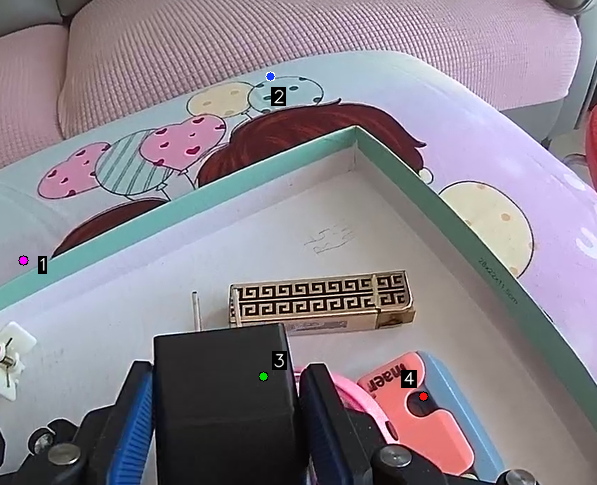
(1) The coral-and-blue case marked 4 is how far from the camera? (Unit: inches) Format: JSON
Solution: {"answer_in": 6.0}
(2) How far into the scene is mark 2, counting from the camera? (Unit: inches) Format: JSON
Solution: {"answer_in": 13.7}
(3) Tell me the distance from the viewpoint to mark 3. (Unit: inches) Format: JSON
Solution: {"answer_in": 4.3}
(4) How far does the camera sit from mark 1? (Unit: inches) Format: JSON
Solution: {"answer_in": 9.2}
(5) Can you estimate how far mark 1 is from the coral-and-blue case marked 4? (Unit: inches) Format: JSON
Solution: {"answer_in": 9.5}
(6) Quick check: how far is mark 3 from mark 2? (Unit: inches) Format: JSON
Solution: {"answer_in": 11.6}
